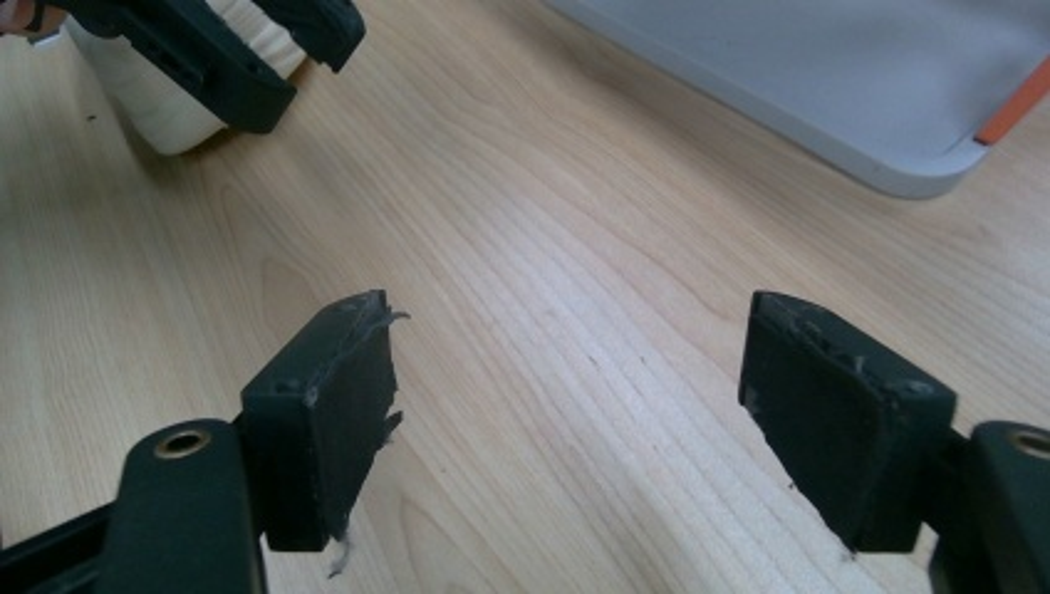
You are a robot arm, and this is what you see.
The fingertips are 8.1 centimetres off the table.
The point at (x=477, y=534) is 0.0 centimetres above the table.
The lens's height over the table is 18.2 centimetres.
